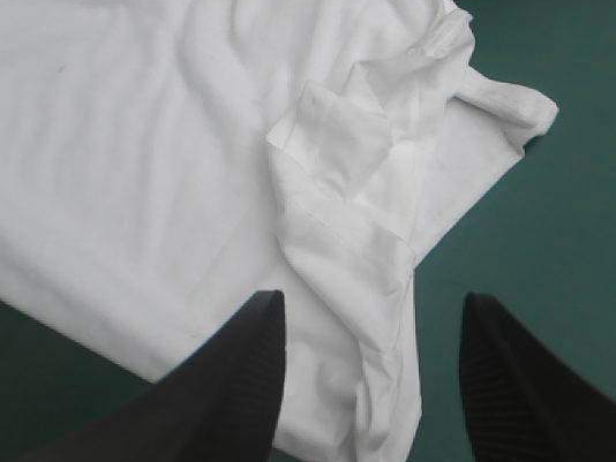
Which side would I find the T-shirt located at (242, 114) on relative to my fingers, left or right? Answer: left
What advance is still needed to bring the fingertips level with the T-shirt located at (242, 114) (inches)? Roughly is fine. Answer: 10
